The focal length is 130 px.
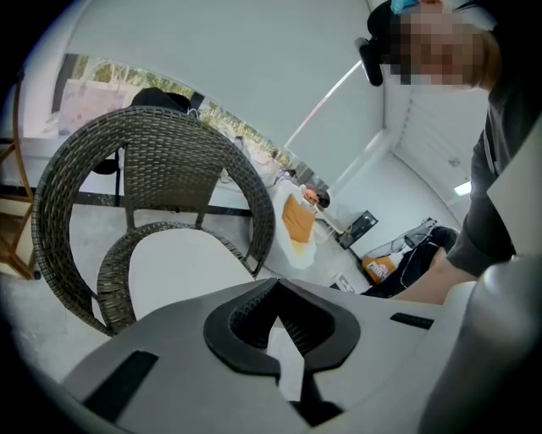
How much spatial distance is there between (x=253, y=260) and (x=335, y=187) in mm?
2441

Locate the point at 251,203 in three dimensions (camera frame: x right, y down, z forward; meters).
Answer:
(-0.072, -0.041, 0.432)

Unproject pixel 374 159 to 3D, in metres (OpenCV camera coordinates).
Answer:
(2.124, -1.163, 2.122)

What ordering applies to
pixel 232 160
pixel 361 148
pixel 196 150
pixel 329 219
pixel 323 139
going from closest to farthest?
pixel 196 150 < pixel 232 160 < pixel 323 139 < pixel 329 219 < pixel 361 148

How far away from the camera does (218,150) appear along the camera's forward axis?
344 millimetres

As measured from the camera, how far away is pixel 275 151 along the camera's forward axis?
3.385ft

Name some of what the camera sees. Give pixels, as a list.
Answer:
- cushion (186, 263)

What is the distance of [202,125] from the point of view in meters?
0.285

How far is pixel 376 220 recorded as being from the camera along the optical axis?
2315mm

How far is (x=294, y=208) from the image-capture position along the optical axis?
1.123 meters

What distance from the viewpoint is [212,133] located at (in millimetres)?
312

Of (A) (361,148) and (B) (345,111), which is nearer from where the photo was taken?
(B) (345,111)

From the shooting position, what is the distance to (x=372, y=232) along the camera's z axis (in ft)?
8.191

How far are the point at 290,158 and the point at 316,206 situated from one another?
2.514 ft

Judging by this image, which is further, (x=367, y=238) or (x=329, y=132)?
(x=367, y=238)

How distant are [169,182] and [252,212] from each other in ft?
0.886

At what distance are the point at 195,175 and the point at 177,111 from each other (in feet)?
0.591

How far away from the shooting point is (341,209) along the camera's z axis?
7.815ft
